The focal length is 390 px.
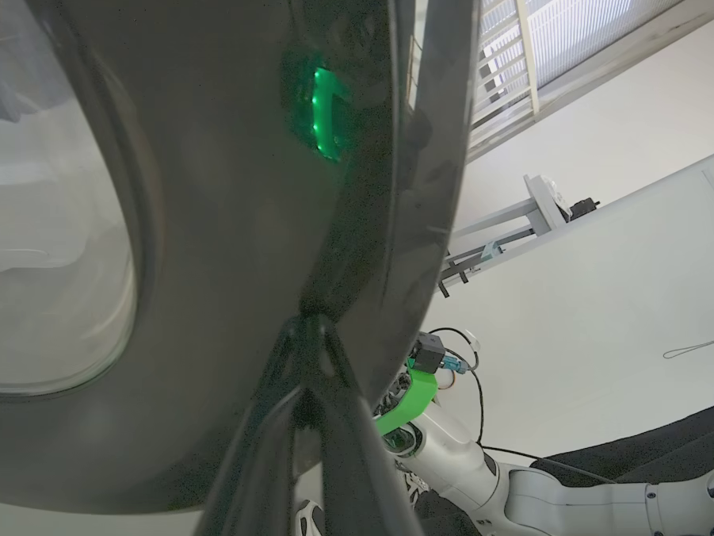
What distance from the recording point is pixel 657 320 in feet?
4.35

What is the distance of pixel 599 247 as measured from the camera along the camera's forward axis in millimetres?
1361

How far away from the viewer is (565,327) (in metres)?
1.41

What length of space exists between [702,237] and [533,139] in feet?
4.43

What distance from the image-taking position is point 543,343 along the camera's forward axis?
4.643 ft

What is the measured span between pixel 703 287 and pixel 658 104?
1403mm

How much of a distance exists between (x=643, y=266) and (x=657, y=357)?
0.30 metres

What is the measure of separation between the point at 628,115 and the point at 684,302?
1.41 meters

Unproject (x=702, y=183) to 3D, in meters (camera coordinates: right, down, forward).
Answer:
(1.066, -0.262, 1.253)

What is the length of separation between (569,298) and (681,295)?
1.050 ft

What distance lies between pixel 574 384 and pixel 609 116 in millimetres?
1676

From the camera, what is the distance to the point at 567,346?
140.7 centimetres

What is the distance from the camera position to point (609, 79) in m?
2.29

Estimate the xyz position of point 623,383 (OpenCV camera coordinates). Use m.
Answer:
(0.879, 0.383, 1.359)

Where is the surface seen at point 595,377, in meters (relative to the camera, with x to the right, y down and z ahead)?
(0.803, 0.369, 1.385)

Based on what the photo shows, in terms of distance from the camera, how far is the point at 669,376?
1.32 meters

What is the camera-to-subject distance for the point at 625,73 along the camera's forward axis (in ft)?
7.40

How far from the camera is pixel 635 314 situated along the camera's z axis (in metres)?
1.34
